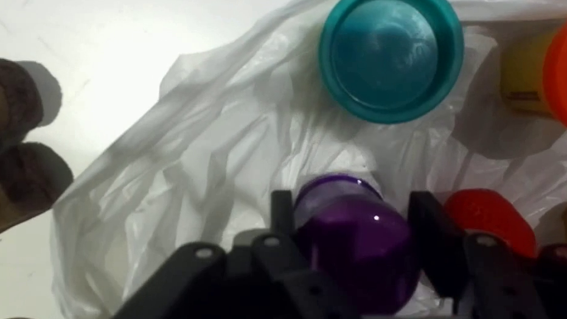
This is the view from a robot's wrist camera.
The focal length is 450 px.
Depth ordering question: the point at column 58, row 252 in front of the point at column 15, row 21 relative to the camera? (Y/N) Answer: Y
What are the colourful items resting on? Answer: They are on a crumpled white plastic bag laid over a pale surface.
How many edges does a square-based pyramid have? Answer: Eight
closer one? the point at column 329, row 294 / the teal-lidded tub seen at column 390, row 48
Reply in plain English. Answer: The closer one is the point at column 329, row 294.
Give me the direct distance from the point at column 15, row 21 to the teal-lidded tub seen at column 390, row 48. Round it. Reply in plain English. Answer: That's roughly 17 centimetres.
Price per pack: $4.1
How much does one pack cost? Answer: $4.1
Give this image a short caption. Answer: Robot gripper around a purple object
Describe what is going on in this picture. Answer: A black gripper is around a glossy purple object, seen from above. Near it are a round teal item, a red item and a yellow container with an orange top, with a thin white plastic bag spread beneath. Two dark brown, rounded shapes show at the left edge.
